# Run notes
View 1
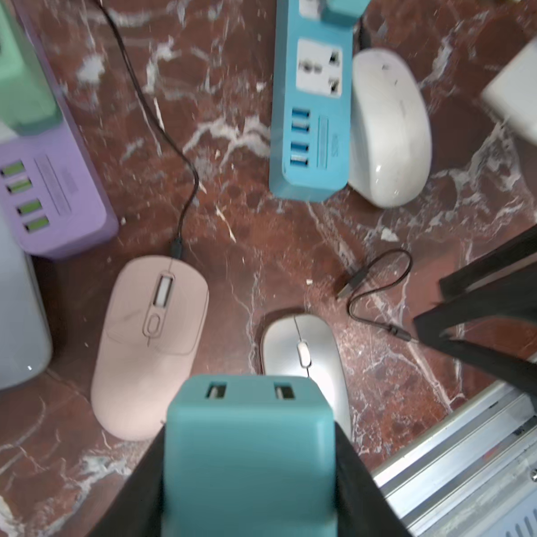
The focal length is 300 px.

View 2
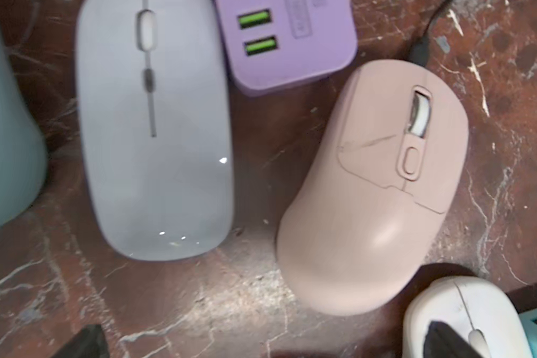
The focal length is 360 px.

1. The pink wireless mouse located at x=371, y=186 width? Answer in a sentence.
The real width of the pink wireless mouse located at x=371, y=186 is roughly 2 in.
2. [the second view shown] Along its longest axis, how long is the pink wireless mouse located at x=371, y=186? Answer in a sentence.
The actual length of the pink wireless mouse located at x=371, y=186 is close to 4 in.
